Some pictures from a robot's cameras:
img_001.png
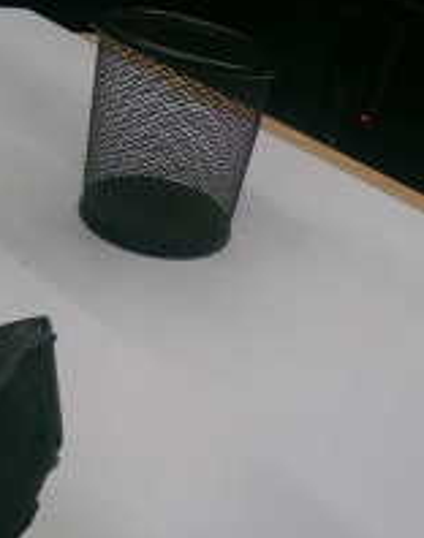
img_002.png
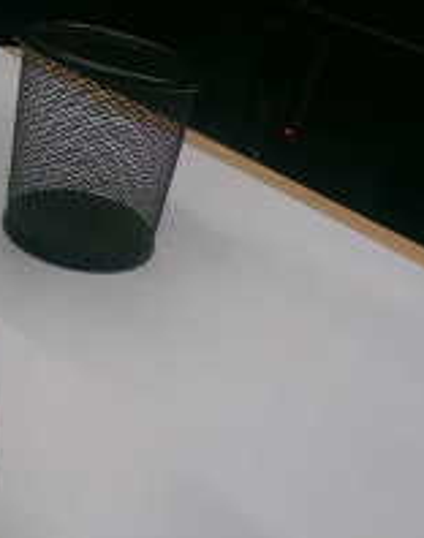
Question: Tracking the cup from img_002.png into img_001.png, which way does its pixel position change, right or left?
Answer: right

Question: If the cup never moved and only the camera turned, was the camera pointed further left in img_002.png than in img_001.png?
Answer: no

